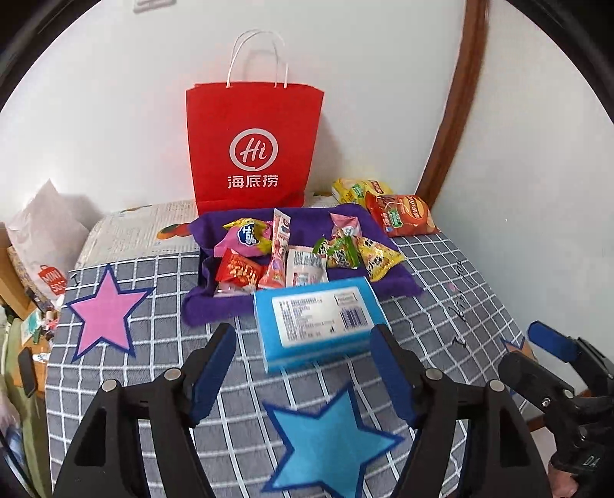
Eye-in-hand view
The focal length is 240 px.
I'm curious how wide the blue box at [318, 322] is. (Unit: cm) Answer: 9.5 cm
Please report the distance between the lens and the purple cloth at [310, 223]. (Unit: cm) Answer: 46.5 cm
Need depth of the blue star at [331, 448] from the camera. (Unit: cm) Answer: 20.3 cm
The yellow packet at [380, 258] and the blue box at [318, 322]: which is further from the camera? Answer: The yellow packet
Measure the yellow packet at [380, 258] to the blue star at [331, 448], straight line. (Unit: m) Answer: 0.296 m
